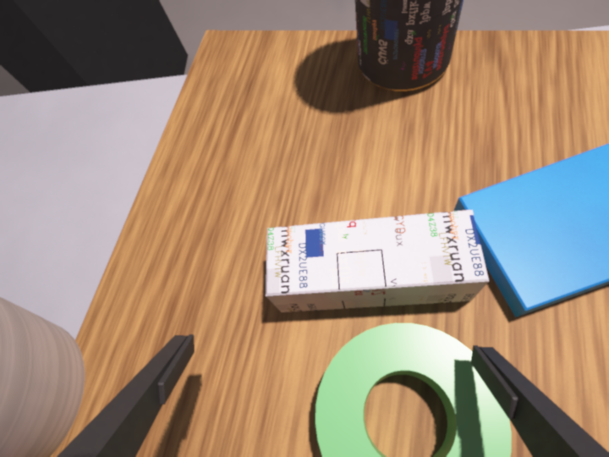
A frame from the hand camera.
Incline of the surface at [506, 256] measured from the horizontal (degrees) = 0
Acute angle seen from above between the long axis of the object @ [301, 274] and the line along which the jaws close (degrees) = 3
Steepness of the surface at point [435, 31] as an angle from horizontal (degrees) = 90
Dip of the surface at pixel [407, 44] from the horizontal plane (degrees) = 90
